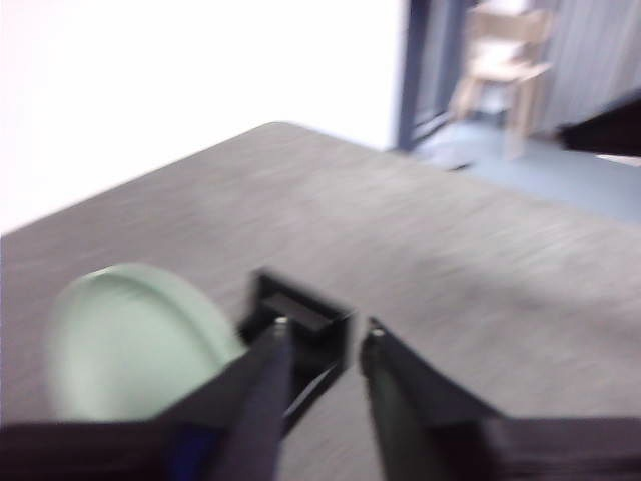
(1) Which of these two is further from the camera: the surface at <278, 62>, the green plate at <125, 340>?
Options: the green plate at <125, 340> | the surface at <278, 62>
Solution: the surface at <278, 62>
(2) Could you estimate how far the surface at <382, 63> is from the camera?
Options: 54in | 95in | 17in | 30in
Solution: 54in
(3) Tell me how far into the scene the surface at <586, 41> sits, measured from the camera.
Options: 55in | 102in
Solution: 102in
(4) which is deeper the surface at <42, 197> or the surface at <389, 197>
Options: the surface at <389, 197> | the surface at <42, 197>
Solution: the surface at <389, 197>
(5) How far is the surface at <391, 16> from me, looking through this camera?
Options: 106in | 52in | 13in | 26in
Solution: 52in
